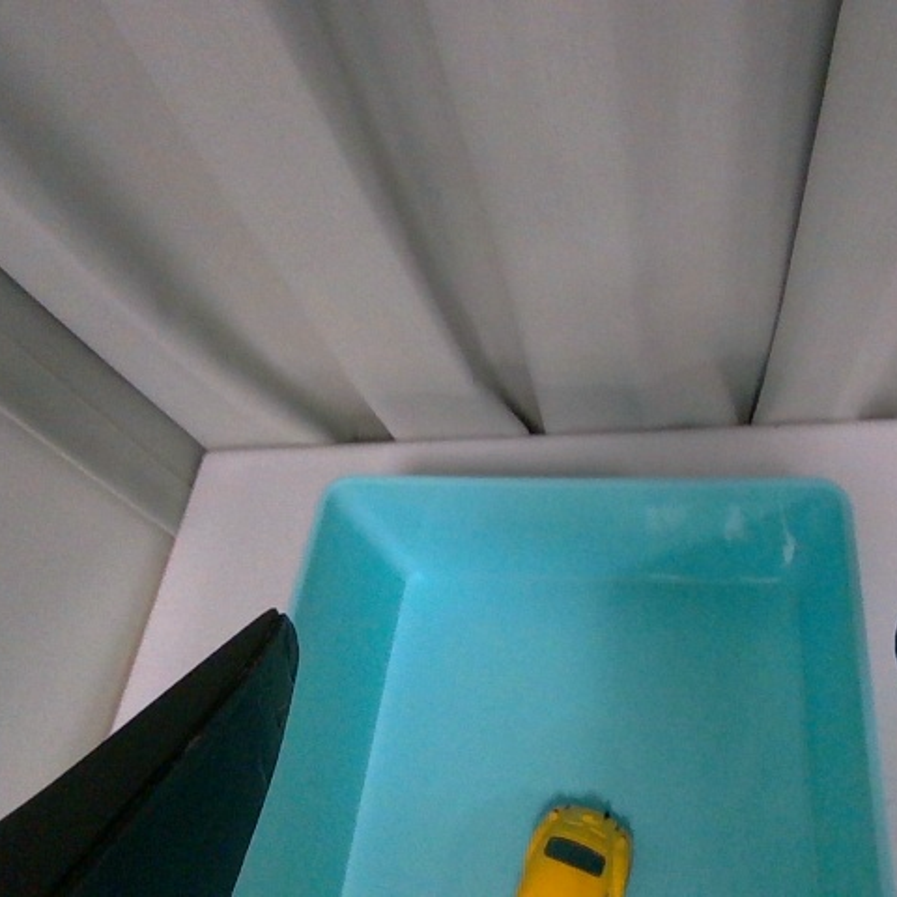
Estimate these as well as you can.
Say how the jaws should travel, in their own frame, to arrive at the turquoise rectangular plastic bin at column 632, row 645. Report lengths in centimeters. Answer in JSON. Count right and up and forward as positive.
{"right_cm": 5.3, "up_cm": -21.4, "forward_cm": 21.6}
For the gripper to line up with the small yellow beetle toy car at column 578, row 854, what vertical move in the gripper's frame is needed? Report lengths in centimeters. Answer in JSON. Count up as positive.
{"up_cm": -24.1}
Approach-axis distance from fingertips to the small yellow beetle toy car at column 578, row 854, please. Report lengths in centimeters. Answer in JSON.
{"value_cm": 11.6}
